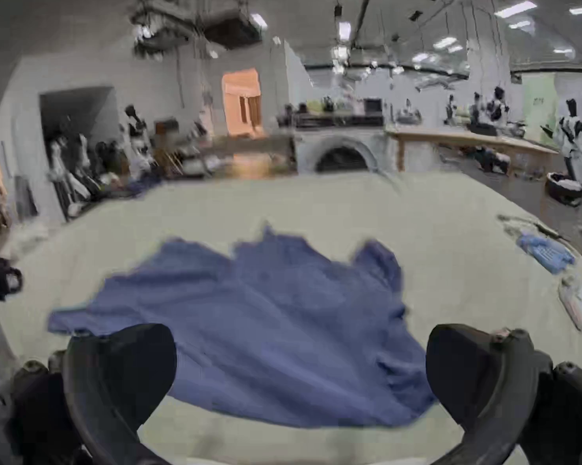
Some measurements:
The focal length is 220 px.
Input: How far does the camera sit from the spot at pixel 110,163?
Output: 341.1 centimetres.
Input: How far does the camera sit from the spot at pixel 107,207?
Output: 92.0 centimetres.
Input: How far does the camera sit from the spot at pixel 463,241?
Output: 42.8 centimetres.
